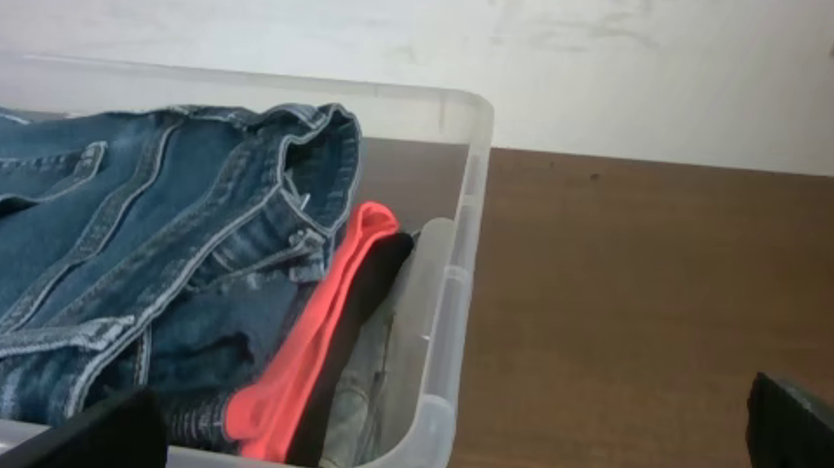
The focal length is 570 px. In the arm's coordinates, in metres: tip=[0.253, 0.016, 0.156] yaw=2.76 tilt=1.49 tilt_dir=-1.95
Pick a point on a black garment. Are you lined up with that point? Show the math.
Black garment: at (373, 280)
Going straight down, the gripper lands: below the image
Error right in the image ≈ -0.026 m
Error up in the image ≈ 0.170 m
Image right, in the arm's axes = (cos(yaw), sin(yaw)) = (cos(2.76), sin(2.76)) = (-0.928, 0.372)
Image up, in the arm's axes = (-sin(yaw), cos(yaw)) = (-0.372, -0.928)
Move = error right × image right + error up × image up = -0.026 × (-0.928, 0.372) + 0.170 × (-0.372, -0.928) = (-0.039, -0.167) m
Goal = tip + move = (0.253, 0.016) + (-0.039, -0.167) = (0.214, -0.151) m
Length of the move = √((-0.039)² + (-0.167)²) = 0.171 m
Lined up (within 0.02 m)? 0.171 ≥ 0.02, so no
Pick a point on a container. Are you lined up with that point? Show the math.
Container: at (427, 124)
Going straight down, the gripper lands: below the image
Error right in the image ≈ -0.002 m
Error up in the image ≈ 0.272 m
Image right, in the arm's axes = (cos(yaw), sin(yaw)) = (cos(2.76), sin(2.76)) = (-0.928, 0.372)
Image up, in the arm's axes = (-sin(yaw), cos(yaw)) = (-0.372, -0.928)
Move = error right × image right + error up × image up = -0.002 × (-0.928, 0.372) + 0.272 × (-0.372, -0.928) = (-0.099, -0.253) m
Goal = tip + move = (0.253, 0.016) + (-0.099, -0.253) = (0.154, -0.237) m
Length of the move = √((-0.099)² + (-0.253)²) = 0.272 m
Lined up (within 0.02 m)? 0.272 ≥ 0.02, so no
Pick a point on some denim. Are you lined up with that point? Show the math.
Denim: at (133, 213)
Going straight down, the gripper lands: below the image
Error right in the image ≈ -0.138 m
Error up in the image ≈ 0.162 m
Image right, in the arm's axes = (cos(yaw), sin(yaw)) = (cos(2.76), sin(2.76)) = (-0.928, 0.372)
Image up, in the arm's axes = (-sin(yaw), cos(yaw)) = (-0.372, -0.928)
Move = error right × image right + error up × image up = -0.138 × (-0.928, 0.372) + 0.162 × (-0.372, -0.928) = (0.068, -0.202) m
Goal = tip + move = (0.253, 0.016) + (0.068, -0.202) = (0.321, -0.186) m
Length of the move = √(0.068² + (-0.202)²) = 0.213 m
Lined up (within 0.02 m)? 0.213 ≥ 0.02, so no
